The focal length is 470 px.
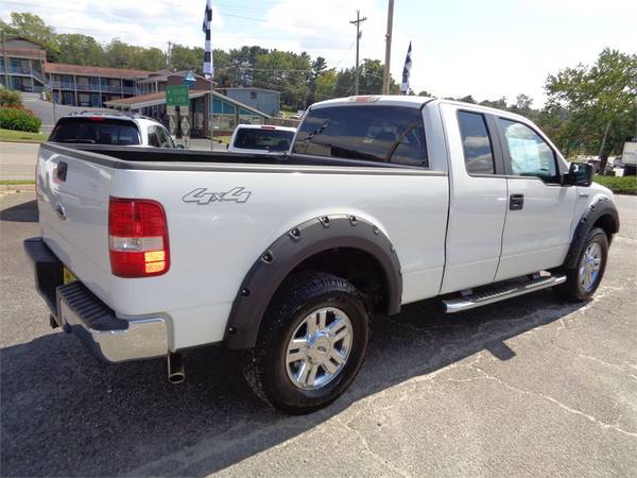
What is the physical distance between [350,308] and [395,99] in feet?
5.91

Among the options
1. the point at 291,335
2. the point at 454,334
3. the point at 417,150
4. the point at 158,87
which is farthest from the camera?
the point at 158,87

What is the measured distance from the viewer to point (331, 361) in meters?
2.87

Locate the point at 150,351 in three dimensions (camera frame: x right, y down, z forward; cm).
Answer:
(-77, 51, 213)

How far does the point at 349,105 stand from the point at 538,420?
2777 millimetres

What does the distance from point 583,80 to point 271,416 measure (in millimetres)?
45825

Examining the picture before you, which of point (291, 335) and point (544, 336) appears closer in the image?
point (291, 335)

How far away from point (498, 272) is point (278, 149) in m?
6.71

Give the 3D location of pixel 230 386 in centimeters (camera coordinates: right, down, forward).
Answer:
(-58, 97, 307)

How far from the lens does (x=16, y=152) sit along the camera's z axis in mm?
18266

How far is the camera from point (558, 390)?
3.27 meters

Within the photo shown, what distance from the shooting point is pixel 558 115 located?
4212cm

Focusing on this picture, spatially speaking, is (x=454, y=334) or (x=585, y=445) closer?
(x=585, y=445)

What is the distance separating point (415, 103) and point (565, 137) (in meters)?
45.6

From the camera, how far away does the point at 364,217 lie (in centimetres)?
278

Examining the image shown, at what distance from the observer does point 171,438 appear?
2.54 meters

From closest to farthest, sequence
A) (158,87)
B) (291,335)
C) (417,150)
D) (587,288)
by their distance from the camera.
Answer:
(291,335), (417,150), (587,288), (158,87)

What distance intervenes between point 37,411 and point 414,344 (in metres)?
2.70

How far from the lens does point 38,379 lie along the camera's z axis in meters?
3.00

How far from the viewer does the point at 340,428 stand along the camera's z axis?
272 centimetres

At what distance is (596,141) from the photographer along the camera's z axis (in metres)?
41.5

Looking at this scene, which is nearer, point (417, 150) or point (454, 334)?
point (417, 150)

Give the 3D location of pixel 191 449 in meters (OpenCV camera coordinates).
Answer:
(-0.67, 1.11, 2.46)
